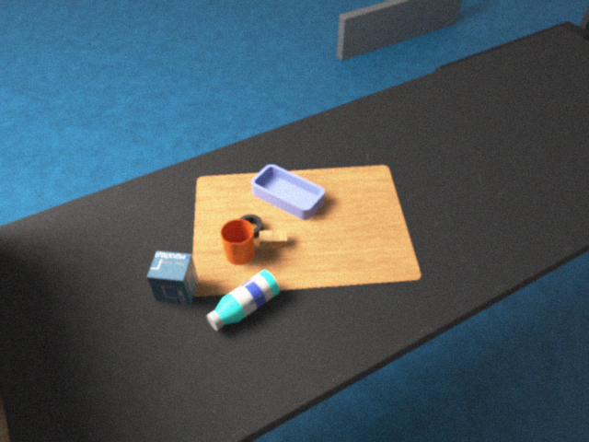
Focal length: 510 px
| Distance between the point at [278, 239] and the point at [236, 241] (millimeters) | 85 |
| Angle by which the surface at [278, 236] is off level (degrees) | 2 |
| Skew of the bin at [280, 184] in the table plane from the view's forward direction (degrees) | 55 |
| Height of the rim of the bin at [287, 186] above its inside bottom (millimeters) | 24 |
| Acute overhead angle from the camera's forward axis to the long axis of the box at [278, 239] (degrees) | 88 |
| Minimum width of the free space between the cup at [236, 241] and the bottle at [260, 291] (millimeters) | 49 |
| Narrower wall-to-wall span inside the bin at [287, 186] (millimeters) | 62 |
